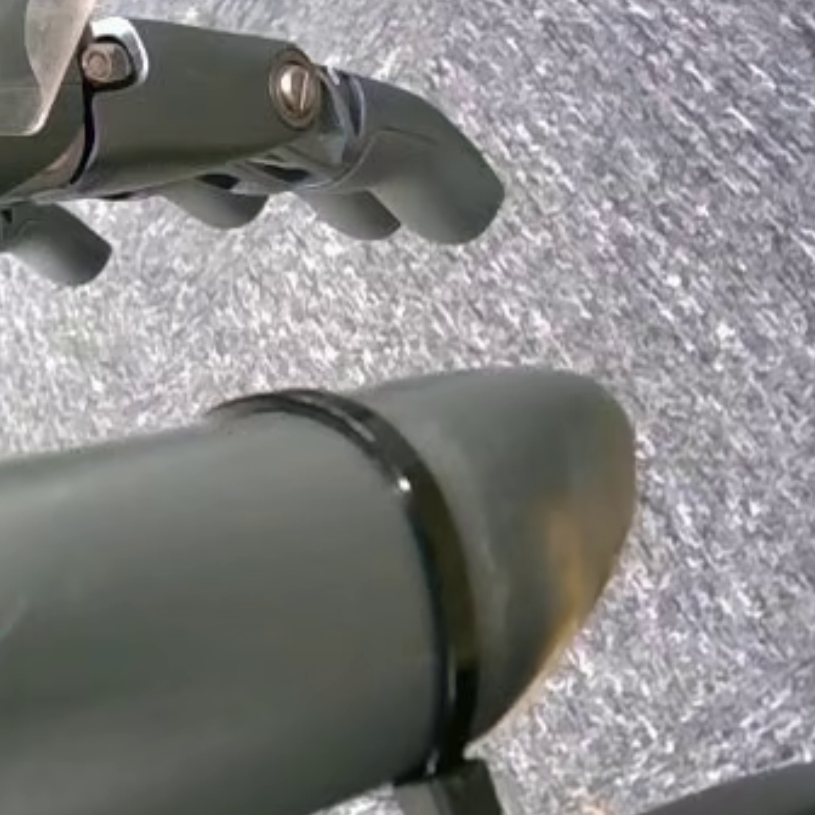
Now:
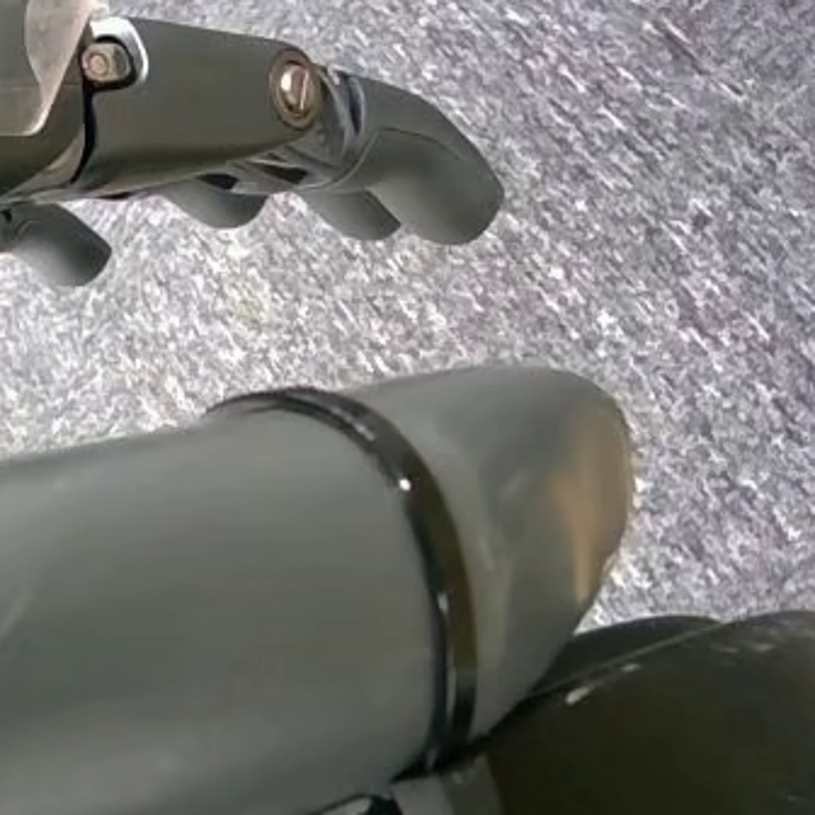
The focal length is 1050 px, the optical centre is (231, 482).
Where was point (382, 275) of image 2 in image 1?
[484, 277]
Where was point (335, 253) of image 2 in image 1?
[436, 253]
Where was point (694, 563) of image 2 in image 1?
[812, 595]
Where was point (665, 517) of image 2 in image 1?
[782, 544]
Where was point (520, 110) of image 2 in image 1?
[640, 108]
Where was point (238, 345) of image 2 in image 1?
[331, 344]
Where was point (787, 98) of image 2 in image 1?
out of view
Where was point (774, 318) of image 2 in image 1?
out of view
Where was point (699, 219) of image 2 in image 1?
out of view
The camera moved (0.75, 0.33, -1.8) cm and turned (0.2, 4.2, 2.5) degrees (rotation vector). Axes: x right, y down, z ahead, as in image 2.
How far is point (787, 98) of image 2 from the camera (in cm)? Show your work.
Same point in image 1: out of view, so can't triangulate
Depth ≈ 57.4 cm
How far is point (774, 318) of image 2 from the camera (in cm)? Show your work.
Same point in image 1: out of view, so can't triangulate
Depth ≈ 56.5 cm
